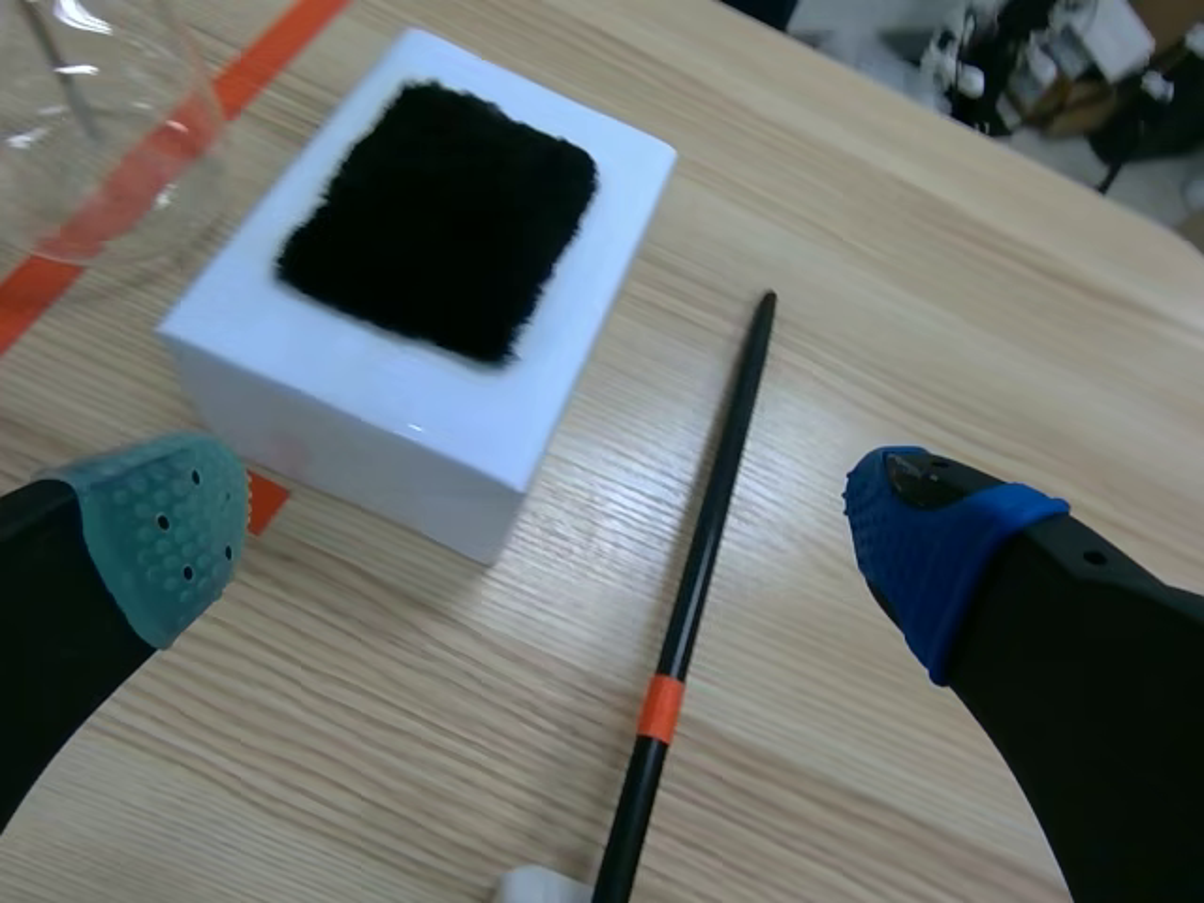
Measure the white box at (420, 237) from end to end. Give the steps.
Real size ≈ 16.3 cm
Edges: (309, 484), (498, 68)
Size in pixels = √((498 − 309)² + (484 − 68)²) = 457 px
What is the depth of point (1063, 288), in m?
0.418
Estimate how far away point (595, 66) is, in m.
0.397
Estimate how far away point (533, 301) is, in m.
0.228
